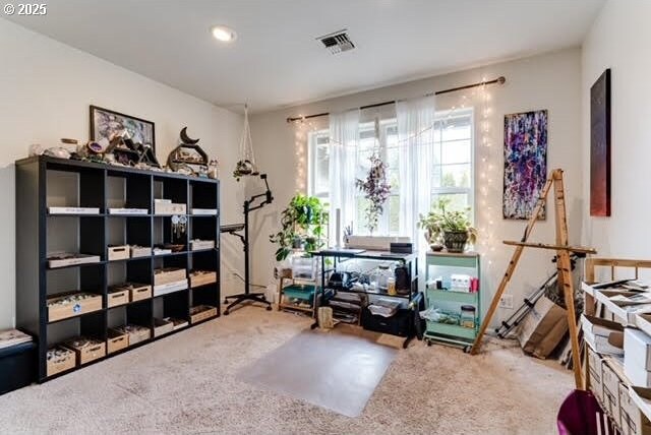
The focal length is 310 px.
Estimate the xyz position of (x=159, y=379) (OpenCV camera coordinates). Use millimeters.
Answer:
(-1186, 1157, 2209)

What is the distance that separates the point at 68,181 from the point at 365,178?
2839mm

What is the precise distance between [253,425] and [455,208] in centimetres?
259

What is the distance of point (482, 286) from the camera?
3.06 meters

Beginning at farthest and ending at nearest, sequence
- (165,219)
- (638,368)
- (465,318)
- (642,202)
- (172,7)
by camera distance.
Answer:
1. (165,219)
2. (465,318)
3. (172,7)
4. (642,202)
5. (638,368)

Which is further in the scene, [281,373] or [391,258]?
[391,258]

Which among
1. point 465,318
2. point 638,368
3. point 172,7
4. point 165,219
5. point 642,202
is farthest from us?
point 165,219

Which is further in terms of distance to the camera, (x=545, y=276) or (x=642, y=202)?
(x=545, y=276)

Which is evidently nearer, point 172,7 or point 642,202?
point 642,202

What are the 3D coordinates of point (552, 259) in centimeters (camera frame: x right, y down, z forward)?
(201, 37, 274)

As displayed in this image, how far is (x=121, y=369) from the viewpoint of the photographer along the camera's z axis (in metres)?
2.35

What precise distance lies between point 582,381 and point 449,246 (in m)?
1.29

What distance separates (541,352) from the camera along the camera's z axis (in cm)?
248

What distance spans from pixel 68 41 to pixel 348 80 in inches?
98.6

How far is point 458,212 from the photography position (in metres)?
2.97

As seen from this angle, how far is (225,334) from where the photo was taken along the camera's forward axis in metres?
3.05

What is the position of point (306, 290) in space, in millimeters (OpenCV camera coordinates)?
(-228, 882, 3756)

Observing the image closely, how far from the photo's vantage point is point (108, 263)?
2.57m

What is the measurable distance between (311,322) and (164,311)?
5.24 feet

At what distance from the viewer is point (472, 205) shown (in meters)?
3.10

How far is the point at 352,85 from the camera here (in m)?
3.51

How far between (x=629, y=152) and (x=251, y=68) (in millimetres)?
3007

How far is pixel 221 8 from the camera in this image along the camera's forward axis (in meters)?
2.16
